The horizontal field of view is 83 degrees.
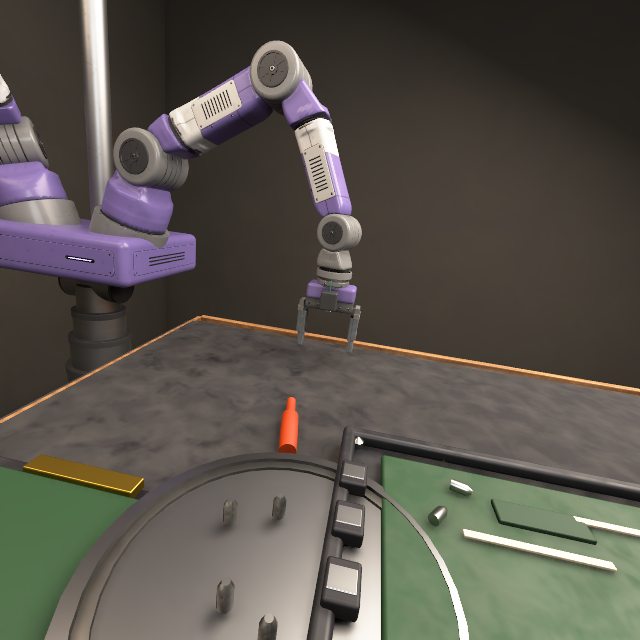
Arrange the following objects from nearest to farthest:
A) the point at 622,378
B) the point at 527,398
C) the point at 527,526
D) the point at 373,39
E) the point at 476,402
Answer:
the point at 527,526, the point at 476,402, the point at 527,398, the point at 373,39, the point at 622,378

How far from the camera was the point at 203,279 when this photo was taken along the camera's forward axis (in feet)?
8.465

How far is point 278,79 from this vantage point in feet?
2.049

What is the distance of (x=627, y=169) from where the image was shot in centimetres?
199.5

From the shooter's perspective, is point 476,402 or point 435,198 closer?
point 476,402

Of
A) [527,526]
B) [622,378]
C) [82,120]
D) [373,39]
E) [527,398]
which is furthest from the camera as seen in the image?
[622,378]

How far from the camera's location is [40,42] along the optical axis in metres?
1.461

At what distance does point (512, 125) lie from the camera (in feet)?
6.653

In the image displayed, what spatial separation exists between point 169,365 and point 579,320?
8.135 feet

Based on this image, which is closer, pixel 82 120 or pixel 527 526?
pixel 527 526

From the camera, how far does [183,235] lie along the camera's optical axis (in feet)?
3.053

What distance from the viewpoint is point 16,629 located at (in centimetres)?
23.4

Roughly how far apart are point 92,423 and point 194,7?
2.630 m

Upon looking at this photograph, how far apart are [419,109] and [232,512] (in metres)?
2.342

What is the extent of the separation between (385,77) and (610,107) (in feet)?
4.010

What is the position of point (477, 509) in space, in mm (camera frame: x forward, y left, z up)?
(367, -161, -194)

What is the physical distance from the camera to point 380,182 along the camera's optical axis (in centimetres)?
221.8

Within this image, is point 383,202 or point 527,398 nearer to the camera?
point 527,398

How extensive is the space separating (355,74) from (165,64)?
119.2 cm

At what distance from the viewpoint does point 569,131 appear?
1.992m

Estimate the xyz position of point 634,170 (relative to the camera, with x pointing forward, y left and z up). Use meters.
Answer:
(1.992, -1.746, 0.830)

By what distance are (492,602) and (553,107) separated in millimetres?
2478

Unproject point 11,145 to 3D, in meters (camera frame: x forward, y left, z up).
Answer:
(0.775, 0.666, 0.377)
